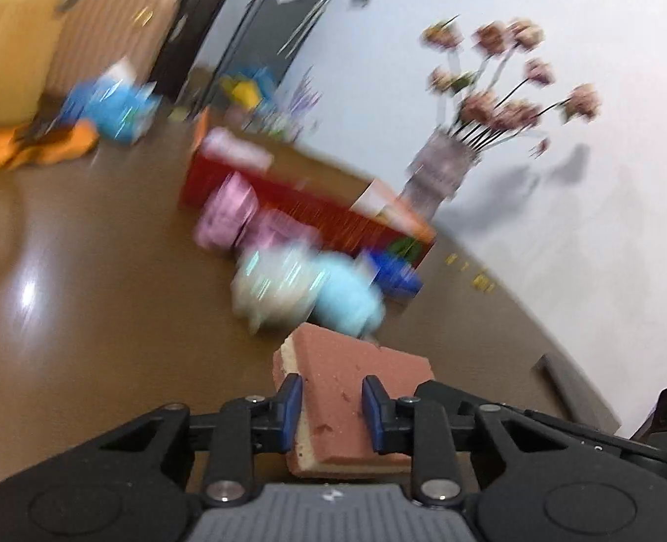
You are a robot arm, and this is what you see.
> Identify the one closer to the camera: point <315, 39> or the sponge at <351, 403>.
The sponge at <351, 403> is nearer.
> How far is the sponge at <351, 403> to point <70, 340> in millimeters?
Around 160 mm, point to point.
> I want to know how far point <104, 17> is from the camera. I need it in millimeters.
Point <104, 17> sits about 397 mm away.
> how about point <582, 115>, is it farther than 1000 mm from the camera
(yes/no)
no
